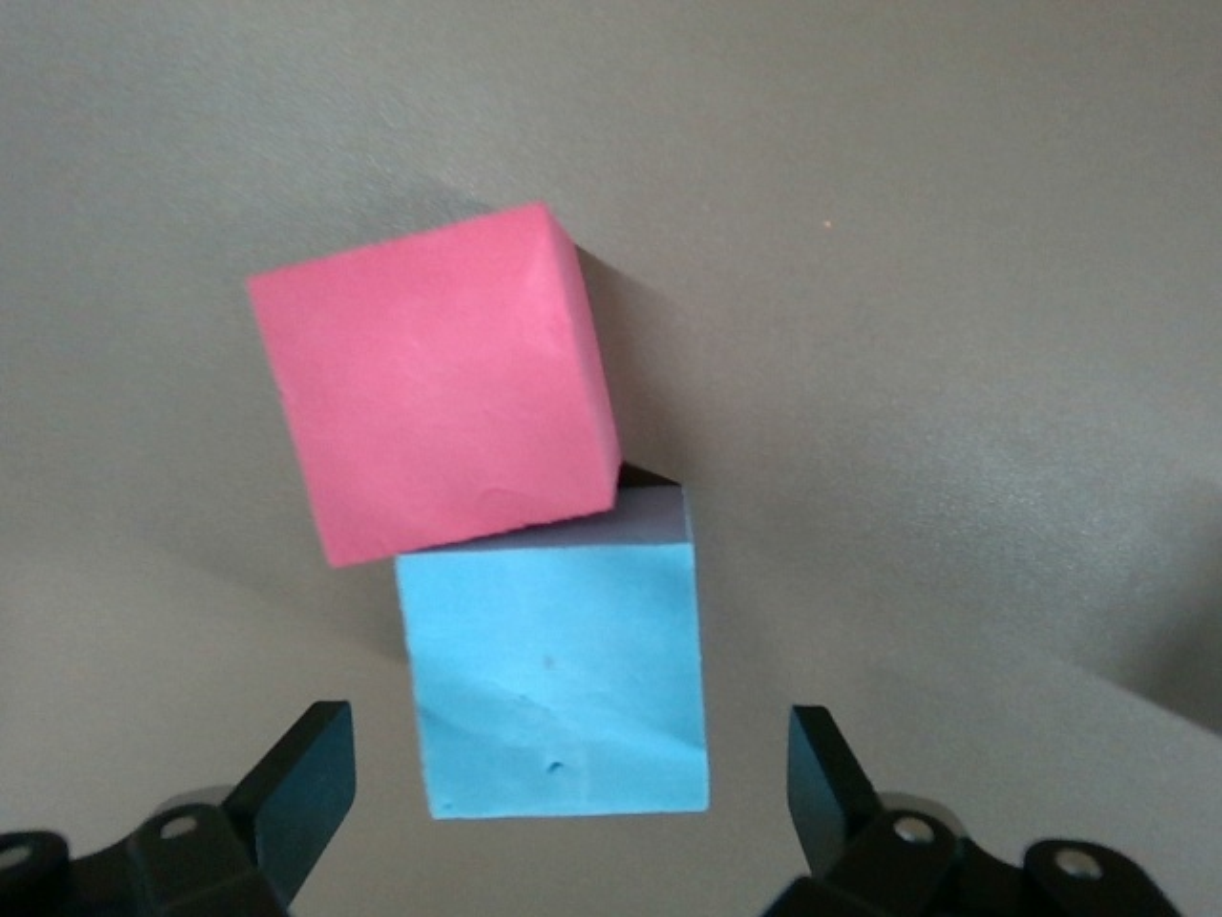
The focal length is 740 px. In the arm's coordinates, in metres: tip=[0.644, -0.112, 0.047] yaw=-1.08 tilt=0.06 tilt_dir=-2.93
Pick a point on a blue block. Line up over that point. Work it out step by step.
Blue block: at (554, 635)
Spot straight below the gripper: (570, 746)
Offset right in the image: about -0.001 m
Offset up in the image: about 0.030 m
Image right, in the arm's axes = (cos(yaw), sin(yaw)) = (cos(-1.08), sin(-1.08)) = (0.471, -0.882)
Image up, in the arm's axes = (-sin(yaw), cos(yaw)) = (0.882, 0.471)
Move = offset right * image right + offset up * image up = -0.001 * (0.471, -0.882) + 0.030 * (0.882, 0.471) = (0.026, 0.015) m
Target = tip + move = (0.644, -0.112) + (0.026, 0.015) = (0.670, -0.097) m
Distance to move = sqrt(0.026^2 + 0.015^2) = 0.030 m
Already lined up (within 0.02 m)? 0.030 >= 0.02, so no
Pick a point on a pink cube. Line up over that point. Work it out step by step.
Pink cube: at (434, 354)
Spot straight below the gripper: (570, 746)
Offset right in the image: about -0.022 m
Offset up in the image: about 0.086 m
Image right, in the arm's axes = (cos(yaw), sin(yaw)) = (cos(-1.08), sin(-1.08)) = (0.471, -0.882)
Image up, in the arm's axes = (-sin(yaw), cos(yaw)) = (0.882, 0.471)
Move = offset right * image right + offset up * image up = -0.022 * (0.471, -0.882) + 0.086 * (0.882, 0.471) = (0.065, 0.060) m
Target = tip + move = (0.644, -0.112) + (0.065, 0.060) = (0.709, -0.052) m
Distance to move = sqrt(0.065^2 + 0.060^2) = 0.088 m
Already lined up (within 0.02 m)? 0.088 >= 0.02, so no
